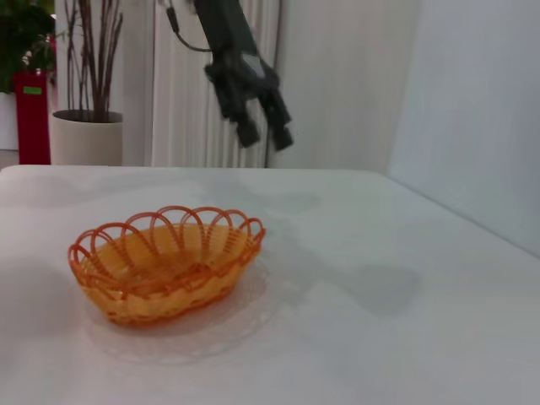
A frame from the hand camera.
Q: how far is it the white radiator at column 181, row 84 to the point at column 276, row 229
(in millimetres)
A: 1234 mm.
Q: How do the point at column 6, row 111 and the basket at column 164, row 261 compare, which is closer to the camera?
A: The basket at column 164, row 261.
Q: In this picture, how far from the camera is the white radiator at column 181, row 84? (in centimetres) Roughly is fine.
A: 170 cm.
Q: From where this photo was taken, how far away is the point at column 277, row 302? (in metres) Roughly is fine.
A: 0.43 m.
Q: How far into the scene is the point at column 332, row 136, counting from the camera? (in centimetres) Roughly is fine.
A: 130 cm.
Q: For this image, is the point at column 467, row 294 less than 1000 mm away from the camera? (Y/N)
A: Y.
